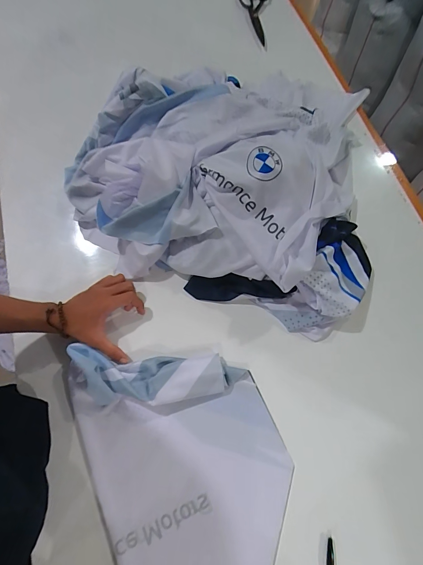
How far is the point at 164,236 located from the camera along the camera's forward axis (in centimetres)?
52.2

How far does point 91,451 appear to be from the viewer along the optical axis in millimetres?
468

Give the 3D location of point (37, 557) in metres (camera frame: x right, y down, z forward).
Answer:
(-0.241, 0.381, 0.425)

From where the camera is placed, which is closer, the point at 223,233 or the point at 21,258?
the point at 223,233

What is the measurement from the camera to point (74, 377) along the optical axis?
19.64 inches

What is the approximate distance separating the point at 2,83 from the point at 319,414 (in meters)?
1.633

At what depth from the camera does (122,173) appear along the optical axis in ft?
1.828

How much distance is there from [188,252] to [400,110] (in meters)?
0.986

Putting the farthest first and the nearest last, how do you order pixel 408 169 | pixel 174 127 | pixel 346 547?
1. pixel 408 169
2. pixel 174 127
3. pixel 346 547

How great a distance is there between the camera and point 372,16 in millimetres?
958

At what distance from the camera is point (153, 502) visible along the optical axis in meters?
0.444

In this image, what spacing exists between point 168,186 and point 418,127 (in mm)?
1017

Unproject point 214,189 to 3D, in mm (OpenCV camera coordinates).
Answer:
(5, -149, 493)

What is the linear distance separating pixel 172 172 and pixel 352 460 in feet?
1.756

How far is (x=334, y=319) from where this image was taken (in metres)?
0.509

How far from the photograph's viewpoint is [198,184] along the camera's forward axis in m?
0.529

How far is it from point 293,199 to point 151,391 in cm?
36.9

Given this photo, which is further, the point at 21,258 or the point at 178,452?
the point at 21,258

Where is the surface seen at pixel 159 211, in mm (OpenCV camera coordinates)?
(-89, -121, 528)

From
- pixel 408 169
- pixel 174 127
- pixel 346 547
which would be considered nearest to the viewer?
pixel 346 547

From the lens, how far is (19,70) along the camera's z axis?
1.194 metres

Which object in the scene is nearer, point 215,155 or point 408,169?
point 215,155

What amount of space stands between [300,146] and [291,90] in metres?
0.179
